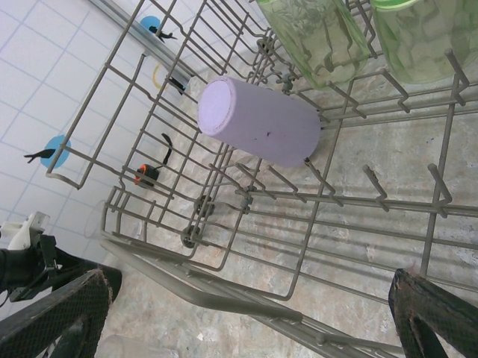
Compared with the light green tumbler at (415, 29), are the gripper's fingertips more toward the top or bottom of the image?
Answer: The gripper's fingertips are closer to the bottom edge than the light green tumbler at (415, 29).
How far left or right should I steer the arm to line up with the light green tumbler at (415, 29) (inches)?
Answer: To line the gripper up with the light green tumbler at (415, 29), it needs to move 5.3 inches right.
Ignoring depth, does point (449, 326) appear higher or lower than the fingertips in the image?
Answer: In the image, point (449, 326) appears lower than the fingertips.
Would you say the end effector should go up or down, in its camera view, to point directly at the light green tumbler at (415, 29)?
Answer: In image space, the end effector points at the light green tumbler at (415, 29) after moving up.
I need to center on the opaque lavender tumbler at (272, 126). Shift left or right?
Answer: To line up with the opaque lavender tumbler at (272, 126), the gripper must shift right.
